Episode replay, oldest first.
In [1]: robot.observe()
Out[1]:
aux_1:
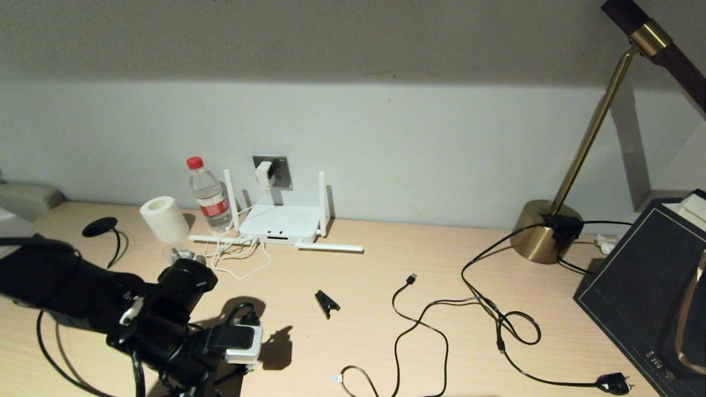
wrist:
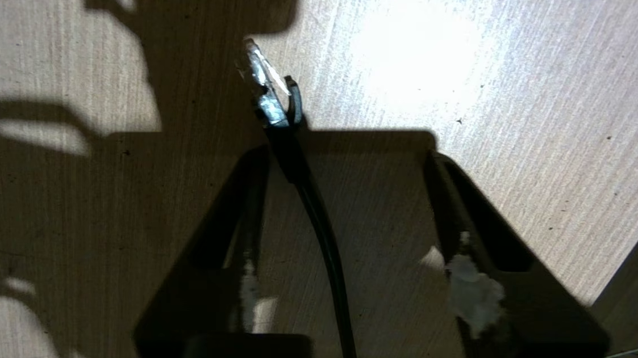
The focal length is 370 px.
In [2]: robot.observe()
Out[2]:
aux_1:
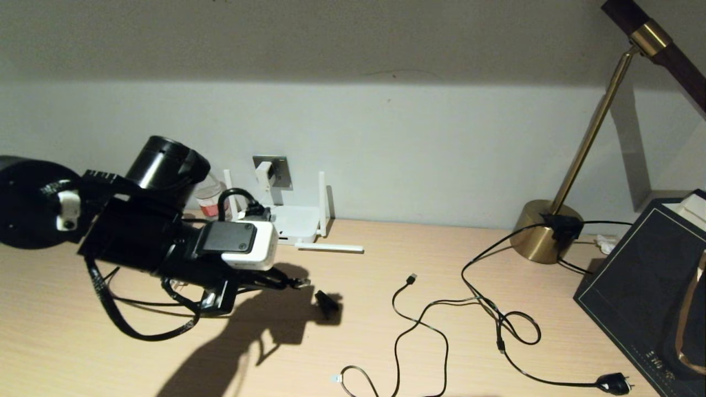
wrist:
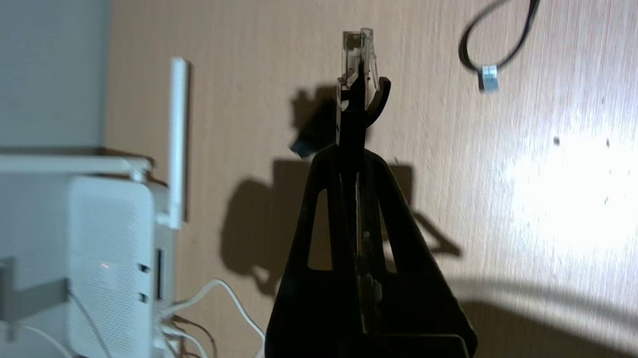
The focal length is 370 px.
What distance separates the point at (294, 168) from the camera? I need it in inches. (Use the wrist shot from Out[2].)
13.8
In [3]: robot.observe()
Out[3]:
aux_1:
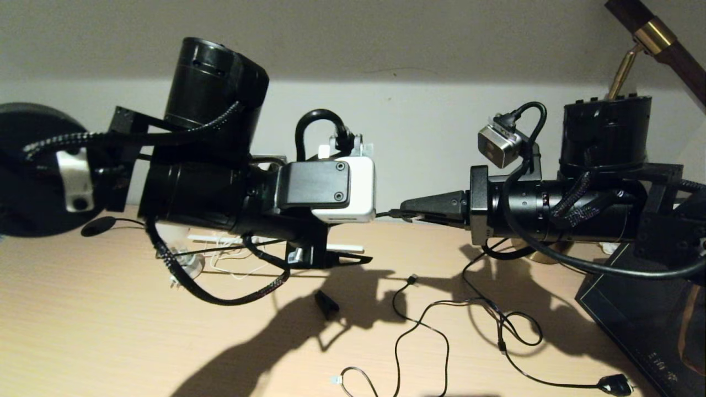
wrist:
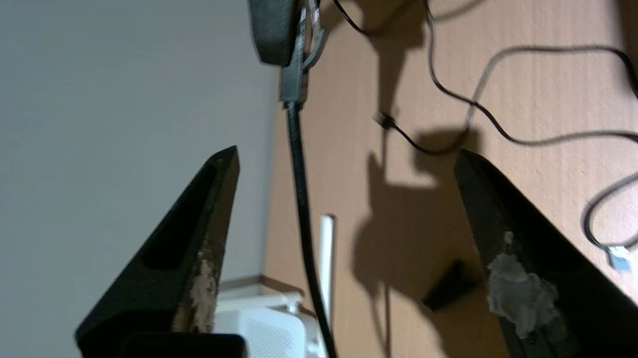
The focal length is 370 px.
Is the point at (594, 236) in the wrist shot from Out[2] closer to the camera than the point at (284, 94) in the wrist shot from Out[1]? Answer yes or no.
No
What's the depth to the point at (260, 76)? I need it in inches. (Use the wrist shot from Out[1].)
4.4
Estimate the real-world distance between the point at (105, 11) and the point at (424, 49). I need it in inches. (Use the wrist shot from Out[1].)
3.8
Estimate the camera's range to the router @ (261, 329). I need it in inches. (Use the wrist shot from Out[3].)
20.1
